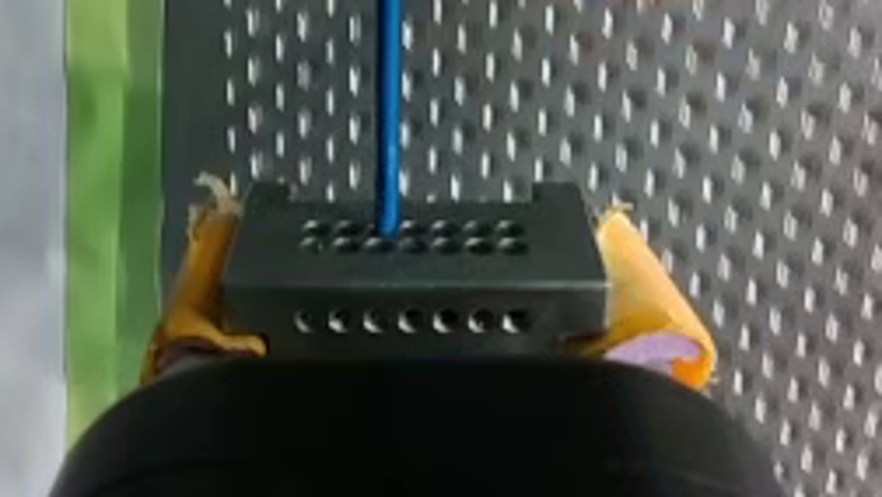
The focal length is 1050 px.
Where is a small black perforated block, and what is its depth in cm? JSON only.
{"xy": [481, 285], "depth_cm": 11.8}
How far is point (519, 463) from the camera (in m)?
0.077
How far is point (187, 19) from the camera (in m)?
0.397
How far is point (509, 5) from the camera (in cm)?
37.1
